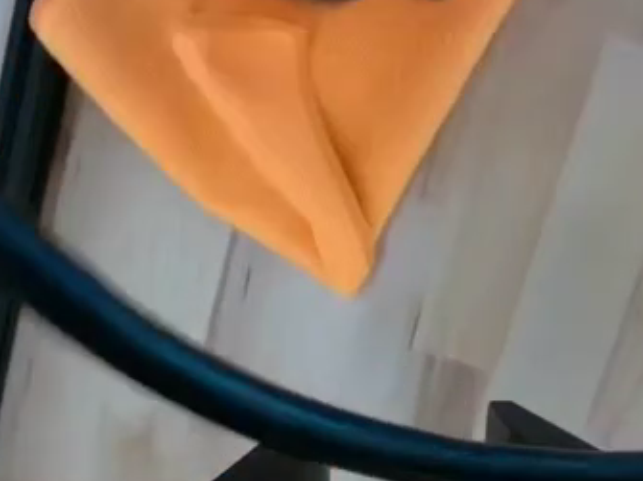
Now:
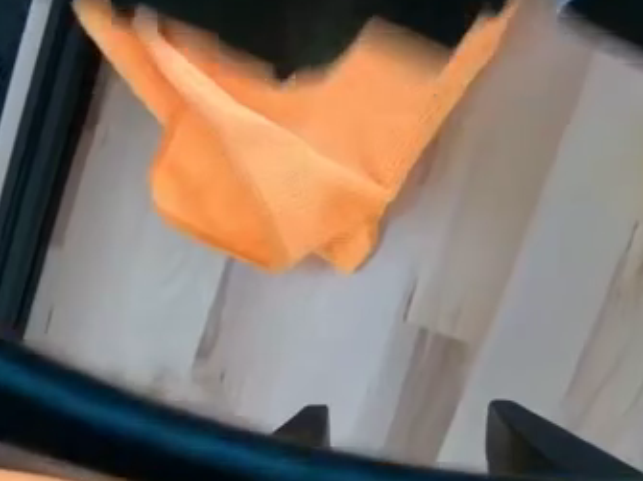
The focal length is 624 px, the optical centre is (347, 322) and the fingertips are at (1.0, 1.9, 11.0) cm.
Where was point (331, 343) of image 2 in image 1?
[332, 376]
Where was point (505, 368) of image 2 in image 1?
[521, 392]
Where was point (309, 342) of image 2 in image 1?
[310, 375]
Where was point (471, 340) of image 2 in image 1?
[482, 366]
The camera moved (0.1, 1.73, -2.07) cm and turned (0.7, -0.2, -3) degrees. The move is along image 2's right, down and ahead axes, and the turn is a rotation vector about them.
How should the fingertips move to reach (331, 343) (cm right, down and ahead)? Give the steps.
Same point in image 1: (332, 376)
Lens distortion: small
With the camera's turn undone = (332, 376) rotated by (-0.7, 0.2, 3) degrees = (331, 383)
Disparity in y = 383 - 343 = 40 px
Pixels from centre = 383 - 322 = 61 px
Depth = (focal length * move down - pixels from centre * move ahead) / disparity = (624 * 1.73 - 61 * (-2.07)) / 40 = (1079.52 - (-126.27)) / 40 = 1205.79 / 40 = 30.1 cm
Right of the camera = (x - centre x) * depth / focal length = (331 - 347) * 30.1 / 624 = -0.8 cm
Down from the camera = (y - centre y) * depth / focal length = (343 - 322) * 30.1 / 624 = 1.0 cm
From the fingertips = (right, down, depth) - fingertips = (-0.8, 1.0, 30.1) - (1.0, 1.9, 11.0) = (-1.8, -0.9, 19.1) cm
If I closed now, would that point be between the fingertips? no
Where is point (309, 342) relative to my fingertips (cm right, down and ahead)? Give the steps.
Same point in image 1: (310, 375)
Lens distortion: small
With the camera's turn undone = (310, 375) rotated by (-0.7, 0.2, 3) degrees = (309, 381)
Disparity in y = 381 - 342 = 39 px
Pixels from centre = 381 - 322 = 59 px
Depth = (focal length * move down - pixels from centre * move ahead) / disparity = (624 * 1.73 - 59 * (-2.07)) / 39 = (1079.52 - (-122.13)) / 39 = 1201.65 / 39 = 30.8 cm
Right of the camera = (x - centre x) * depth / focal length = (309 - 347) * 30.8 / 624 = -1.9 cm
Down from the camera = (y - centre y) * depth / focal length = (342 - 322) * 30.8 / 624 = 1.0 cm
From the fingertips = (right, down, depth) - fingertips = (-1.9, 1.0, 30.8) - (1.0, 1.9, 11.0) = (-2.9, -0.9, 19.8) cm
If I closed now, would that point be between the fingertips? no
